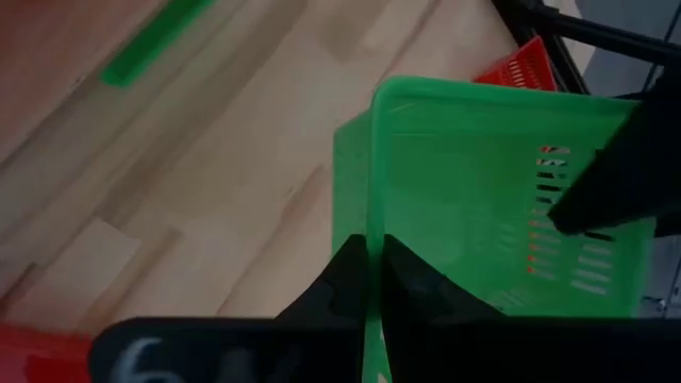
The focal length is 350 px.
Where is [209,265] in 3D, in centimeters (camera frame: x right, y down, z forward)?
(-12.7, 6.7, 32.6)

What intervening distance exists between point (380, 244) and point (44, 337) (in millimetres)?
303

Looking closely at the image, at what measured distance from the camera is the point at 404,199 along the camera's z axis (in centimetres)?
18.2

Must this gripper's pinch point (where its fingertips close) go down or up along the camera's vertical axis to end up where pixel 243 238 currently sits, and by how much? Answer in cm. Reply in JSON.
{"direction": "down", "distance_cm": 2.5}

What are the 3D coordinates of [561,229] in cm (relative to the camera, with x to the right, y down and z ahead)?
(10.8, 1.7, 16.9)

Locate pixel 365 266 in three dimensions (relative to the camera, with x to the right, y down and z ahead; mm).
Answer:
(5, 17, 84)

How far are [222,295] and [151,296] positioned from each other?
62mm

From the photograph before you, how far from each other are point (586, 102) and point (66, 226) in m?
0.34

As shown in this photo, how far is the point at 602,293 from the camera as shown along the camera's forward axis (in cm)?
17.1

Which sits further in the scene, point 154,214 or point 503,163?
point 154,214

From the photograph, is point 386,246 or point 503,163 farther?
point 503,163

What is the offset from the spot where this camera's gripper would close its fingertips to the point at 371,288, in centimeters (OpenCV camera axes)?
(-0.2, 0.7, -1.5)

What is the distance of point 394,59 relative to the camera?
427 mm

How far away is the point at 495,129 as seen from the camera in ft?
0.58

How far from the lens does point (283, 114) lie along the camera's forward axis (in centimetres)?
35.7

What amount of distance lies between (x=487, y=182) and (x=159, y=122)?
0.27 meters

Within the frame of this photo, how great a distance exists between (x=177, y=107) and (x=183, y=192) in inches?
2.95

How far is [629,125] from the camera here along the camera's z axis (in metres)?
0.14

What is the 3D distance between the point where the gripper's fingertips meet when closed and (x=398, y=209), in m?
0.07

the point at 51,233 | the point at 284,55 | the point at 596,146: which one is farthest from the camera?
the point at 284,55

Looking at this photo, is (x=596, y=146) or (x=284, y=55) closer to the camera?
(x=596, y=146)

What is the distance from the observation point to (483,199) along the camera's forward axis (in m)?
0.20

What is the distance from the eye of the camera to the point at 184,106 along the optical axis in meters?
0.31

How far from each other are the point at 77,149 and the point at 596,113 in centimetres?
33.6

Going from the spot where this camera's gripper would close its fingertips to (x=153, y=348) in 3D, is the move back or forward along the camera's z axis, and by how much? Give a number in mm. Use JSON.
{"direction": "back", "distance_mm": 76}

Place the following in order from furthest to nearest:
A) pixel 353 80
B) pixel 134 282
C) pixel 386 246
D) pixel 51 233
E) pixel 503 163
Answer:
pixel 353 80 → pixel 134 282 → pixel 51 233 → pixel 503 163 → pixel 386 246

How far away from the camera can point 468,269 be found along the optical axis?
7.81 inches
